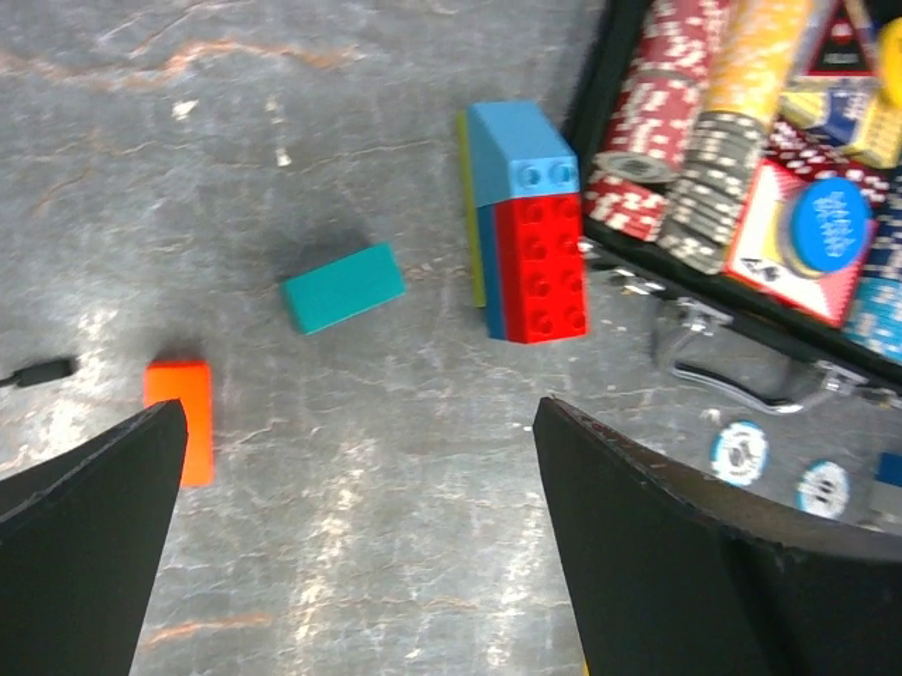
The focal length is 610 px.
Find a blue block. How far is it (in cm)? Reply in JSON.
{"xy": [522, 155], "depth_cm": 26.1}
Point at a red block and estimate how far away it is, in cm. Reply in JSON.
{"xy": [539, 221], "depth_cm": 26.2}
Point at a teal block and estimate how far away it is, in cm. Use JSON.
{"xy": [334, 292], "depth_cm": 26.6}
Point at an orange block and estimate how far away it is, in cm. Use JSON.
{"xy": [176, 379], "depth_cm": 25.0}
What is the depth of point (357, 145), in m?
0.29
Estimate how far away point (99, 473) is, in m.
0.10
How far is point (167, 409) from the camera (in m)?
0.14
